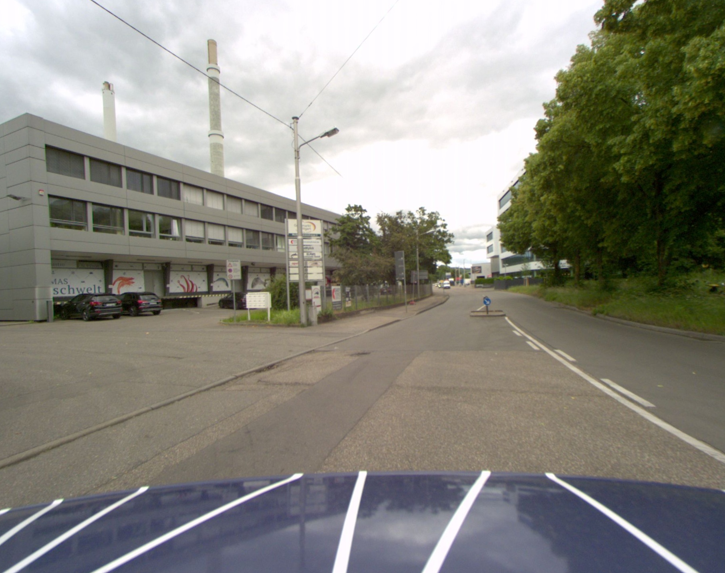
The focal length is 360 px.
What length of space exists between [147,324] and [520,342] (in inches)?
751

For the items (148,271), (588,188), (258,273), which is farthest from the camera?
(258,273)

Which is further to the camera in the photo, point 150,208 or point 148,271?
point 148,271

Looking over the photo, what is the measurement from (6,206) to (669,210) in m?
35.7

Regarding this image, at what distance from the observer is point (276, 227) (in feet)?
139

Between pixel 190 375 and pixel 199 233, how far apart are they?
28.2 meters

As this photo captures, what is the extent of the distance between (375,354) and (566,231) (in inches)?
707

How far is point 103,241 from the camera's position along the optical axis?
83.6 ft

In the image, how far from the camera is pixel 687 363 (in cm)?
778

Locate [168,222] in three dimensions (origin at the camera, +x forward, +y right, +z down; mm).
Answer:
(32039, -17048, -5554)

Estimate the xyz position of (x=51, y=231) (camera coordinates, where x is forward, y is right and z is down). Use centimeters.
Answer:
(2281, -1940, -341)

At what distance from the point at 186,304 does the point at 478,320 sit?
88.6 ft

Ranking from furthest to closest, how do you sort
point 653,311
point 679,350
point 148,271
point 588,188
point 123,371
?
point 148,271 > point 588,188 > point 653,311 > point 679,350 > point 123,371

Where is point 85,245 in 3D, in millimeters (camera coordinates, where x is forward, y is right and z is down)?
(24512, -18518, -2696)

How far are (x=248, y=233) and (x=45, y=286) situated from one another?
67.7 ft

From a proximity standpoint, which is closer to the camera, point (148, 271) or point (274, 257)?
point (148, 271)

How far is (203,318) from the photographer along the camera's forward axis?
76.2 ft

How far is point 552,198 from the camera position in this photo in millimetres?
18776

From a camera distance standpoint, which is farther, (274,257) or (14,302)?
(274,257)

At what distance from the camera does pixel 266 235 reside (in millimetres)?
43185

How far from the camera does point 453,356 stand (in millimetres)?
9321

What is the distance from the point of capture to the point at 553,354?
910 centimetres

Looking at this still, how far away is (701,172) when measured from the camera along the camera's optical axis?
463 inches
